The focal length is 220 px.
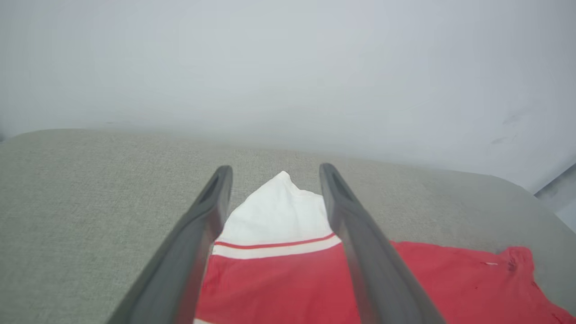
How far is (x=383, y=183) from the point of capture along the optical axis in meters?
0.40

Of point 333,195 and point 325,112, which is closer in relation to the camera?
point 333,195

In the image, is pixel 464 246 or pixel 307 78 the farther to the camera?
pixel 307 78

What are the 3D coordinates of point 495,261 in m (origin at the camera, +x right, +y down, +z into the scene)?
(0.292, 0.148, 0.293)

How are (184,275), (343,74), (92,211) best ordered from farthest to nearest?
(343,74)
(92,211)
(184,275)

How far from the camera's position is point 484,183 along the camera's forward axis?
1.640 ft

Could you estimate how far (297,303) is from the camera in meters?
0.21

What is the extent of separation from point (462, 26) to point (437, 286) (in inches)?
20.07

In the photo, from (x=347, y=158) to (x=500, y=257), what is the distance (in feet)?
0.90

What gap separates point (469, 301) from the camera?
24.7cm

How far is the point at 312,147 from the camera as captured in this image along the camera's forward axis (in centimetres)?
61.1

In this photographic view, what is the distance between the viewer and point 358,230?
70 millimetres

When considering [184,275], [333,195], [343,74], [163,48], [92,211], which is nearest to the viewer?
[184,275]

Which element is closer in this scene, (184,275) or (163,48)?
(184,275)

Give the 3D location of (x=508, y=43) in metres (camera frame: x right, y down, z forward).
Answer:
(0.516, -0.257, 0.483)

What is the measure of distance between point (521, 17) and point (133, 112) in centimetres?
89.0

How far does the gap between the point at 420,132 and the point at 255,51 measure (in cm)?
50.1

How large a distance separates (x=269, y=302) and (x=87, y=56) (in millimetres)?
545

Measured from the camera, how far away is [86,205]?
24.9 centimetres

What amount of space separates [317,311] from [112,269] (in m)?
0.20

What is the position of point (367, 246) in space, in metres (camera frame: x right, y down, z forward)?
(0.024, 0.027, 0.065)

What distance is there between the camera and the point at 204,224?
0.251 feet

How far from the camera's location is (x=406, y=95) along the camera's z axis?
21.26 inches
